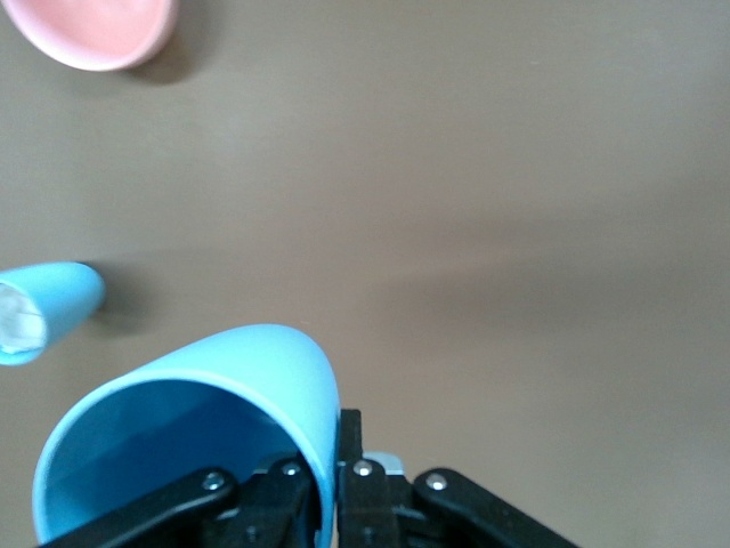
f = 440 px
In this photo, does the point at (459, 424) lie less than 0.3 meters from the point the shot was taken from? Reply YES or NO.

NO.

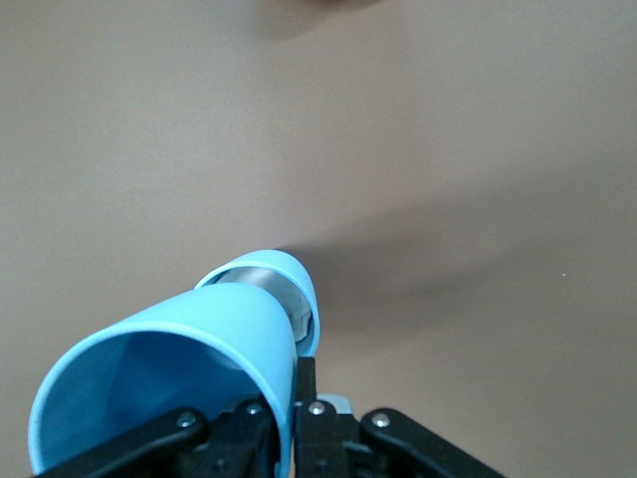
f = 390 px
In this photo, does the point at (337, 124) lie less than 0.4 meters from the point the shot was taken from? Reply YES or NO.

YES.

